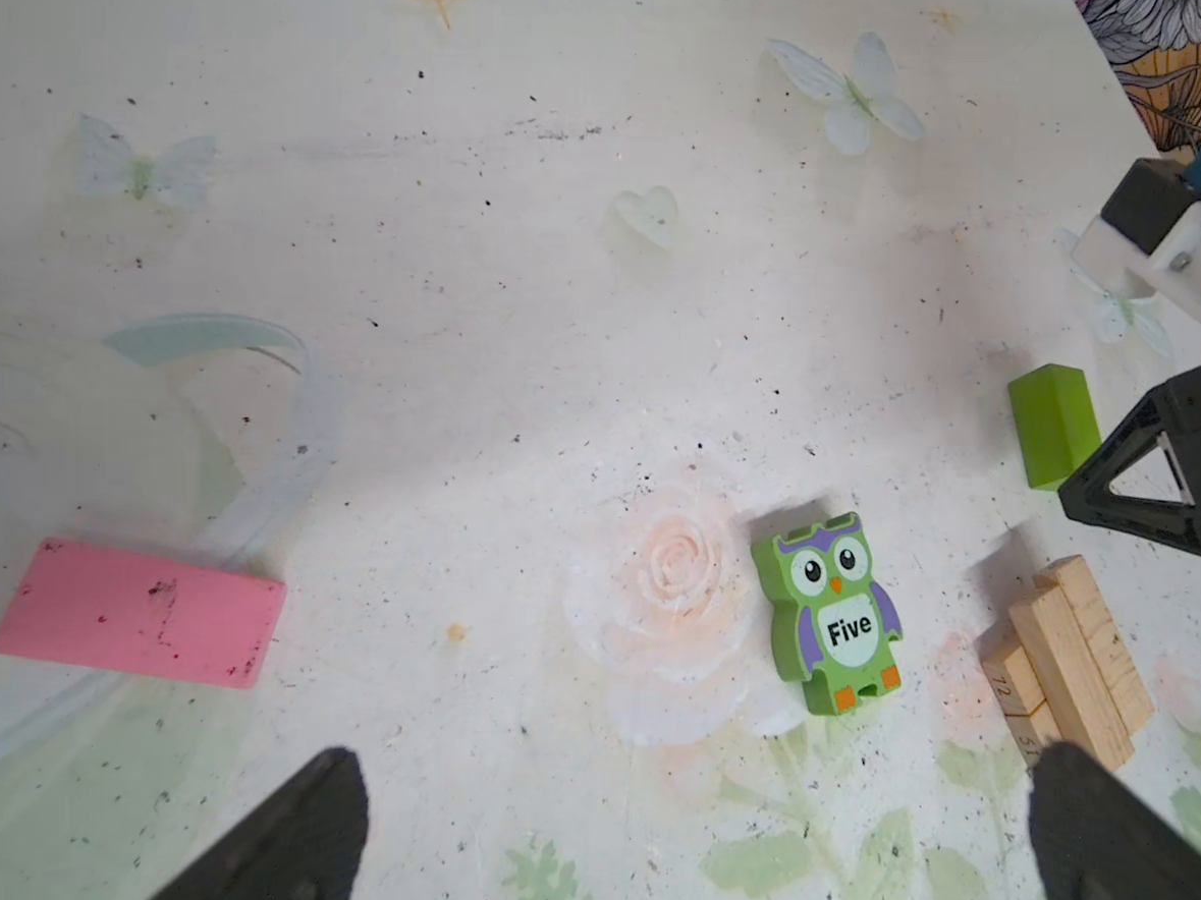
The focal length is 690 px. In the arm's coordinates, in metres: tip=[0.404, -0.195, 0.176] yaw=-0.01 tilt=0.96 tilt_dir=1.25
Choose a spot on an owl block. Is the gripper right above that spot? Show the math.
Owl block: pixel (839, 622)
Where the gripper would land: (497, 762)
Gap right in the image: about 0.129 m
Gap up in the image: about 0.046 m
Image right, in the arm's axes = (cos(yaw), sin(yaw)) = (cos(-0.01), sin(-0.01)) = (1.000, -0.010)
Image up, in the arm's axes = (-sin(yaw), cos(yaw)) = (0.010, 1.000)
Move = gap right * image right + gap up * image up = 0.129 * (1.000, -0.010) + 0.046 * (0.010, 1.000) = (0.129, 0.045) m
New position = tip + move = (0.404, -0.195) + (0.129, 0.045) = (0.533, -0.150) m
Length of the move = sqrt(0.129^2 + 0.045^2) = 0.137 m
Lined up (within 0.02 m)? 0.137 >= 0.02, so no
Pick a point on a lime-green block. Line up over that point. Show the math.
Lime-green block: pixel (1056, 424)
Where the gripper would land: (497, 762)
Gap right in the image: about 0.276 m
Gap up in the image: about 0.150 m
Image right, in the arm's axes = (cos(yaw), sin(yaw)) = (cos(-0.01), sin(-0.01)) = (1.000, -0.010)
Image up, in the arm's axes = (-sin(yaw), cos(yaw)) = (0.010, 1.000)
Move = gap right * image right + gap up * image up = 0.276 * (1.000, -0.010) + 0.150 * (0.010, 1.000) = (0.278, 0.147) m
New position = tip + move = (0.404, -0.195) + (0.278, 0.147) = (0.682, -0.048) m
Length of the move = sqrt(0.278^2 + 0.147^2) = 0.314 m
Lined up to begin with (within 0.02 m)? 0.314 >= 0.02, so no
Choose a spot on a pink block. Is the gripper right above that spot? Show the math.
Pink block: pixel (112, 610)
Where the gripper would land: (497, 762)
Gap right in the image: about -0.110 m
Gap up in the image: about 0.037 m
Image right, in the arm's axes = (cos(yaw), sin(yaw)) = (cos(-0.01), sin(-0.01)) = (1.000, -0.010)
Image up, in the arm's axes = (-sin(yaw), cos(yaw)) = (0.010, 1.000)
Move = gap right * image right + gap up * image up = -0.110 * (1.000, -0.010) + 0.037 * (0.010, 1.000) = (-0.110, 0.038) m
New position = tip + move = (0.404, -0.195) + (-0.110, 0.038) = (0.294, -0.157) m
Length of the move = sqrt((-0.110)^2 + 0.038^2) = 0.116 m
Lined up (within 0.02 m)? 0.116 >= 0.02, so no
